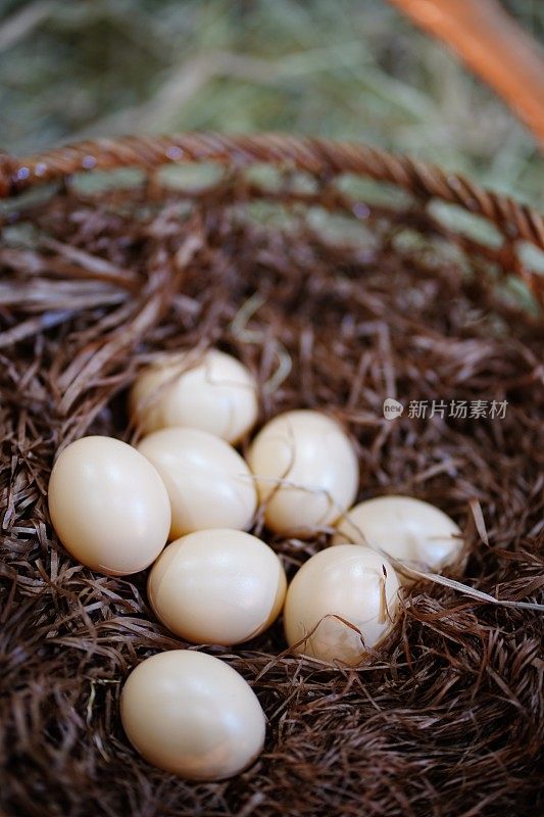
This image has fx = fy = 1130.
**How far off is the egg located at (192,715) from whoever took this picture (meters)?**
Approximately 0.398 m.

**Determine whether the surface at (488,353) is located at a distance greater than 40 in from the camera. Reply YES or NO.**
NO.

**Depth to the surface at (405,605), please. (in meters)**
Approximately 0.443 m.

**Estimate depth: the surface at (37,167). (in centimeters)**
Approximately 51.6 cm.

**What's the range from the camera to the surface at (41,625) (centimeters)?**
Approximately 42.2 cm.

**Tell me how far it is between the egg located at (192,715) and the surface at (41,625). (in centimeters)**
Approximately 6.9 cm.

